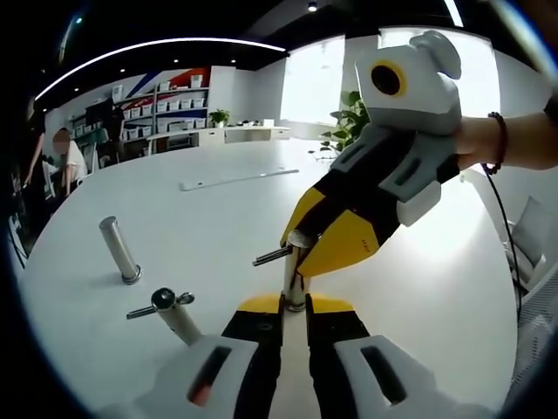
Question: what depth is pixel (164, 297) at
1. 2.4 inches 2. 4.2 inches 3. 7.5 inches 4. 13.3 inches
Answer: 1.

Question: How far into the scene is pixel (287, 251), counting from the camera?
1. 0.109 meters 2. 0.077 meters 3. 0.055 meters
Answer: 1.

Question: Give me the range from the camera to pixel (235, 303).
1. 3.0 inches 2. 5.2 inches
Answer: 2.

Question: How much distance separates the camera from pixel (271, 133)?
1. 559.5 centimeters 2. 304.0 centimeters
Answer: 2.

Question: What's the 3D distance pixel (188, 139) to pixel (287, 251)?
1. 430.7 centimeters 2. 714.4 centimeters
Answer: 1.

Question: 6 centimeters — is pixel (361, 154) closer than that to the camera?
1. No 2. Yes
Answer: 1.

